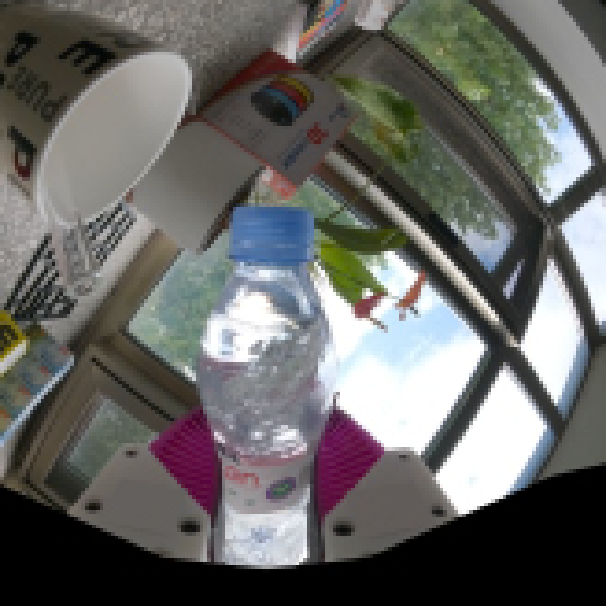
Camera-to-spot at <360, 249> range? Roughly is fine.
Roughly 18 inches

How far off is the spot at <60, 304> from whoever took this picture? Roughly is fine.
Roughly 17 inches

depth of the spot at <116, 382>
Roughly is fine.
Roughly 25 inches

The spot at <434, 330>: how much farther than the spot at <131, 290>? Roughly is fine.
Roughly 11 inches

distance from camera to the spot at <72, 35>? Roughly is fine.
Roughly 2 inches

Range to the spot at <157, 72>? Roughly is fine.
Roughly 4 inches

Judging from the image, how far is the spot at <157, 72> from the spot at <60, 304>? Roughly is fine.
Roughly 19 inches

